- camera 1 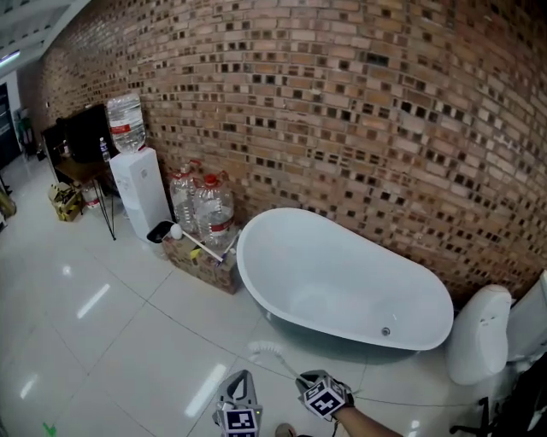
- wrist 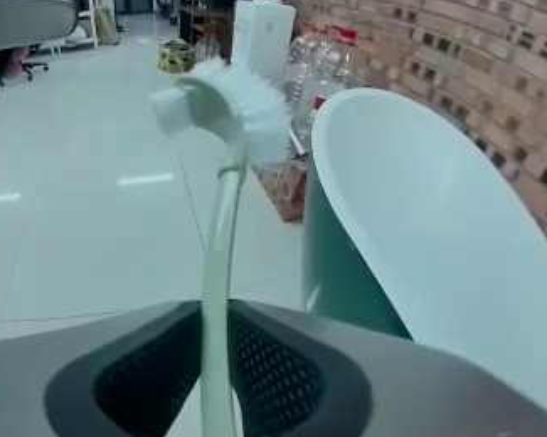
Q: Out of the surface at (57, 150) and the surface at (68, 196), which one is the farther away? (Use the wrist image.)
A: The surface at (57, 150).
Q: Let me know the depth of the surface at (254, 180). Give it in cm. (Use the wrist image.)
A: 137.5 cm.
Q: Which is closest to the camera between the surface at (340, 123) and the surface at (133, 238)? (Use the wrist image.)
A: The surface at (340, 123).
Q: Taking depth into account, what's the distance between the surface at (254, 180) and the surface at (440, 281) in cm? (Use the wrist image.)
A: 96.5 cm.
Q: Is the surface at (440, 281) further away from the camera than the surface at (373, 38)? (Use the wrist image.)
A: Nope.
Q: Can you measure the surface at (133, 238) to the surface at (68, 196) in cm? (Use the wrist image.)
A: 47.2 cm.
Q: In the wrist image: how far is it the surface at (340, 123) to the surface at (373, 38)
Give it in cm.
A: 73.7 cm.
